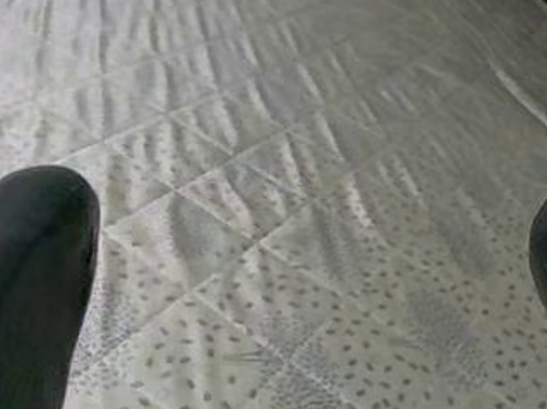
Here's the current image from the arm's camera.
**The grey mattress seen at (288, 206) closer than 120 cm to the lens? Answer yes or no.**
yes

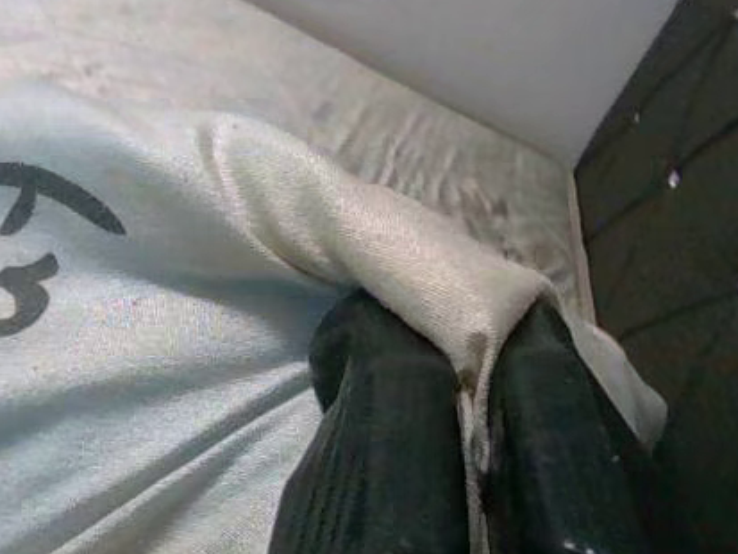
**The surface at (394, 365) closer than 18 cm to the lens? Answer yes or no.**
yes

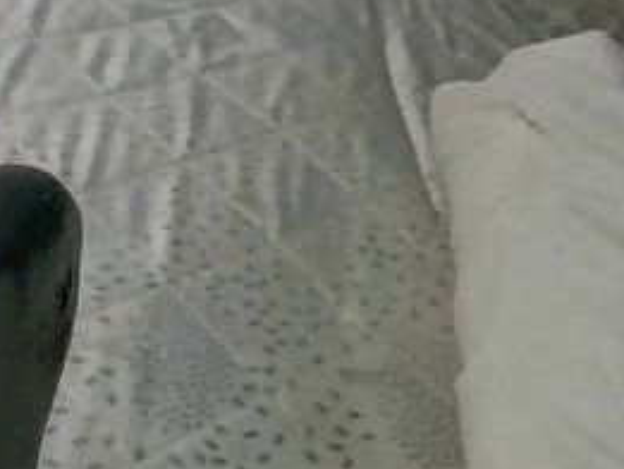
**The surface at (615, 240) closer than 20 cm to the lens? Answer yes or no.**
no

